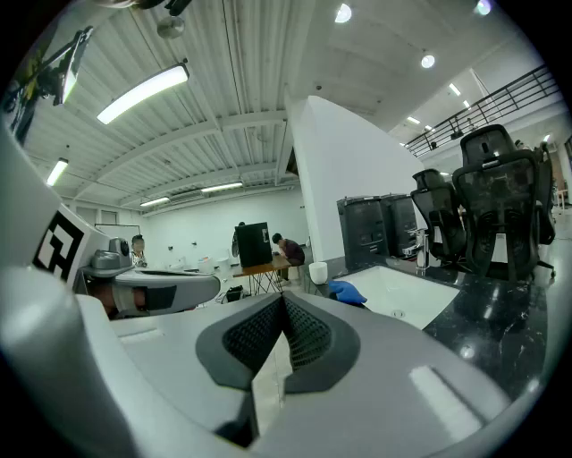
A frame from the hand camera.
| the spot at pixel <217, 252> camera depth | 438 cm. |
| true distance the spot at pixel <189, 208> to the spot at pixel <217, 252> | 189 cm. |
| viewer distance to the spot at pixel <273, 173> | 397 cm. |
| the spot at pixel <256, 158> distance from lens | 304 cm. |
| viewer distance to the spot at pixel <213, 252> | 436 cm. |
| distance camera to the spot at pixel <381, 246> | 145 cm. |
